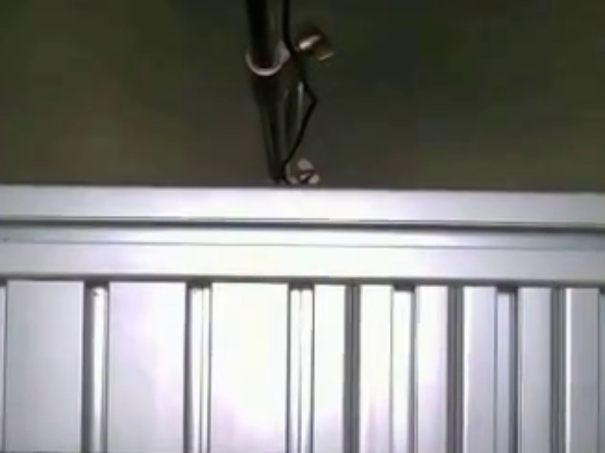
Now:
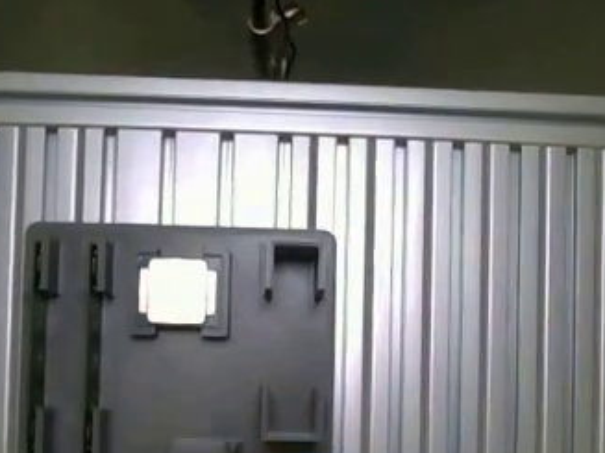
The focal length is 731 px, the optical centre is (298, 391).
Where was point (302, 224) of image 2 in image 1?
[334, 443]
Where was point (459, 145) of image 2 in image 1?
out of view
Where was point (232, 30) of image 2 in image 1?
[239, 46]
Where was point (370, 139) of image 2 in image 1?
[453, 285]
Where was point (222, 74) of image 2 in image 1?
[228, 99]
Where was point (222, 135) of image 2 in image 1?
[191, 285]
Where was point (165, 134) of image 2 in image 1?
[90, 285]
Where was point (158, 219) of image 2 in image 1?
[79, 438]
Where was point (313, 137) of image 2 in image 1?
[352, 285]
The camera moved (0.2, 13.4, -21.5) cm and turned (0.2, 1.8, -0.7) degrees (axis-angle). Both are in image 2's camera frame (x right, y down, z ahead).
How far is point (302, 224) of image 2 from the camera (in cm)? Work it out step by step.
Match in image 1: (334, 443)
Lens distortion: small
Without the rotation = (334, 443) rotated by (-0.2, -1.8, 0.7) degrees = (310, 446)
Disparity in y = 446 - 224 = 222 px
Pixels from centre = 446 - 391 = 55 px
Depth = (focal length · move down - pixels from centre · move ahead) / disparity = (731 · 13.4 - 55 · (-21.5)) / 222 = (9795.4 - (-1182.5)) / 222 = 10977.9 / 222 = 49.4 cm
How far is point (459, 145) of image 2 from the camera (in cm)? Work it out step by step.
Match in image 1: out of view, so can't triangulate
Estimated depth ≈ 50.5 cm
